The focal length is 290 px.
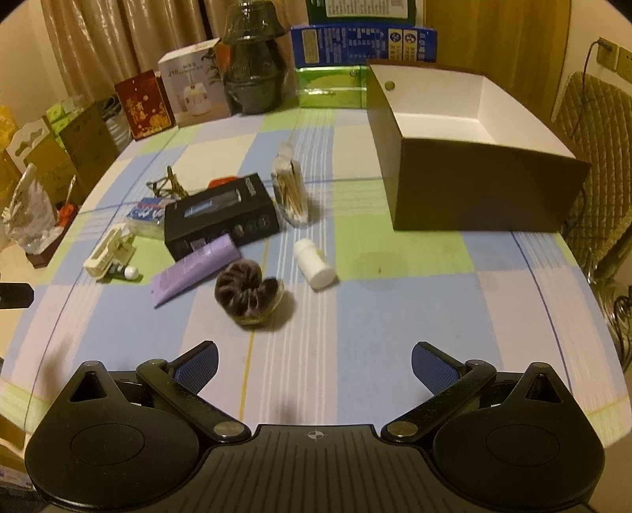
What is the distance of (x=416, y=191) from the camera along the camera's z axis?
0.913 feet

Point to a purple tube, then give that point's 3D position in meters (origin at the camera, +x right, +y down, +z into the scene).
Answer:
[196,270], at (-0.123, -0.002, 0.292)

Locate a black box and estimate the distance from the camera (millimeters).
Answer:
(221,215), 304 millimeters

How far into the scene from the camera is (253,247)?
13.02 inches

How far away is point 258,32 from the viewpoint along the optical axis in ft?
1.35

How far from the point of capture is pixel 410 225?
0.32 meters

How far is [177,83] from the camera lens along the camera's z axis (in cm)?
49.7

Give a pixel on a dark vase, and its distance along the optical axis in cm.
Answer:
(253, 67), 48.1 cm

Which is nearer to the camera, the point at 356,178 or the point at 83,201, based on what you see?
the point at 356,178

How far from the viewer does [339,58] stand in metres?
0.47

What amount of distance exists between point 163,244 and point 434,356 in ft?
1.16

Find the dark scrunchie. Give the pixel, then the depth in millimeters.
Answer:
(247, 294), 245 millimeters

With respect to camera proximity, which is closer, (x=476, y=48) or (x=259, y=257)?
(x=259, y=257)

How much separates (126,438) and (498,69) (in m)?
0.99

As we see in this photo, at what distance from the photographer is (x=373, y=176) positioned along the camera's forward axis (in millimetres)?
398

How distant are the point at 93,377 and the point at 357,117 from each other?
587mm

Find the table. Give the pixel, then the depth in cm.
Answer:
(395,316), 25.9 cm

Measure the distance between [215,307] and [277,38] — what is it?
56.3 cm

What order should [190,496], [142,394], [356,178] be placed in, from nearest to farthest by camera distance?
1. [190,496]
2. [142,394]
3. [356,178]

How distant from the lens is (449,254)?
0.30 metres

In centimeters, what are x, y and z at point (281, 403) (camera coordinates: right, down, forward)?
(-2.7, 10.3, 21.9)

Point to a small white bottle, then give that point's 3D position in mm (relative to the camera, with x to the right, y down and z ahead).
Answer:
(314, 263), at (0, -9, 273)

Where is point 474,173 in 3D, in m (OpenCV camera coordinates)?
(0.158, -0.099, 0.251)
